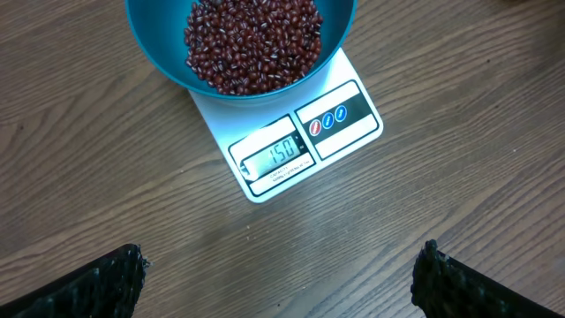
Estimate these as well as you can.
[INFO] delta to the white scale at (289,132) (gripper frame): Right by 0.6 cm, down by 2.6 cm, forward by 18.9 cm
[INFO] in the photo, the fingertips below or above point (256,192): Below
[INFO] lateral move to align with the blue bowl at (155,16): Left by 10.2 cm
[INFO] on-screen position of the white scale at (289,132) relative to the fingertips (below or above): Above
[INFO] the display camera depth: 27.6 cm
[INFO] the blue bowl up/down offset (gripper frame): Up by 7.5 cm
